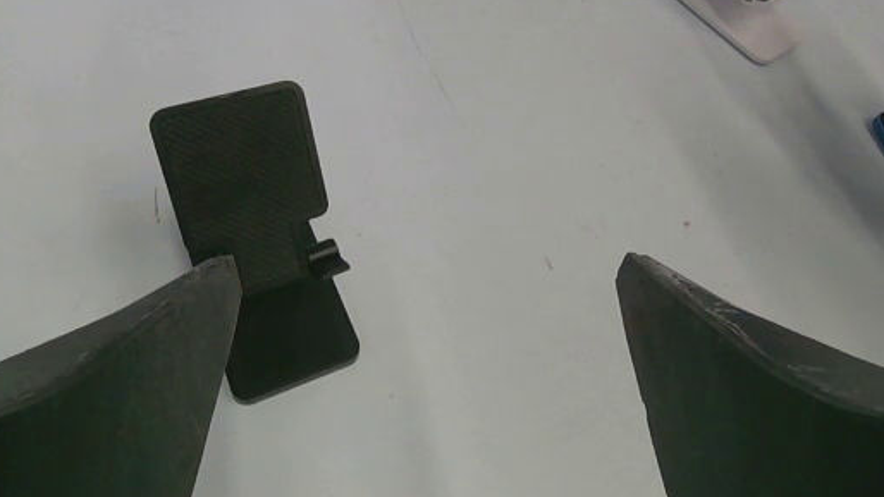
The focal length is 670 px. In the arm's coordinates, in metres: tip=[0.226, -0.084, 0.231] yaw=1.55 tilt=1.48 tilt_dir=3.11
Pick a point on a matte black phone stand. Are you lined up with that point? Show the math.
Matte black phone stand: at (236, 153)
Where the gripper would land if lowered straight down: (374, 469)
Offset right in the image ≈ -0.073 m
Offset up in the image ≈ 0.110 m
Image right, in the arm's axes = (cos(yaw), sin(yaw)) = (cos(1.55), sin(1.55)) = (0.021, 1.000)
Image up, in the arm's axes = (-sin(yaw), cos(yaw)) = (-1.000, 0.021)
Move = offset right * image right + offset up * image up = -0.073 * (0.021, 1.000) + 0.110 * (-1.000, 0.021) = (-0.112, -0.071) m
Target = tip + move = (0.226, -0.084) + (-0.112, -0.071) = (0.114, -0.155) m
Distance to move = sqrt((-0.112)^2 + (-0.071)^2) = 0.133 m
Lined up (within 0.02 m)? 0.133 >= 0.02, so no
